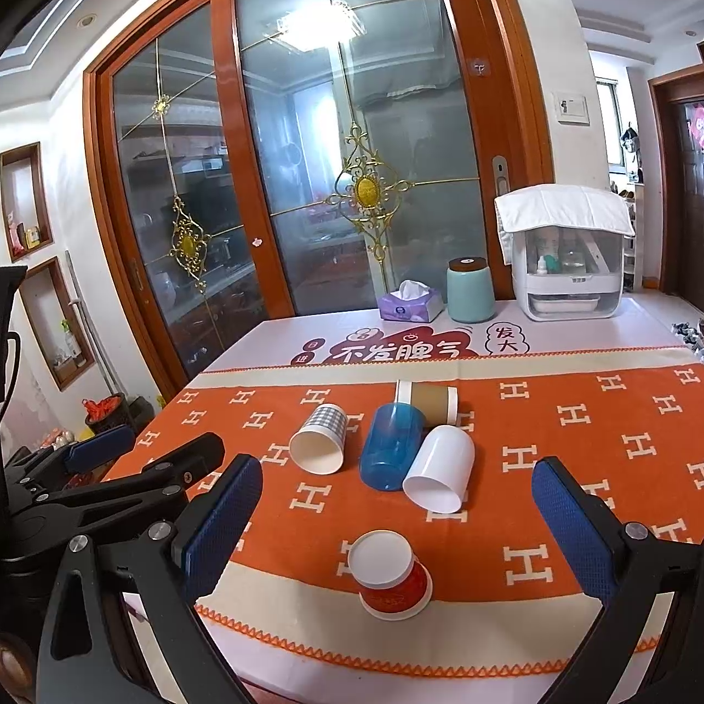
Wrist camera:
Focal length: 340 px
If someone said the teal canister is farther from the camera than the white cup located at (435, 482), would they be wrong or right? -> Right
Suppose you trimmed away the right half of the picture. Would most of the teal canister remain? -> No
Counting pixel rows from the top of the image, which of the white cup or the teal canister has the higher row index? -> The white cup
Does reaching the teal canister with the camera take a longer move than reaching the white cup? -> Yes
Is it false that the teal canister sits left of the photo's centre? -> Yes
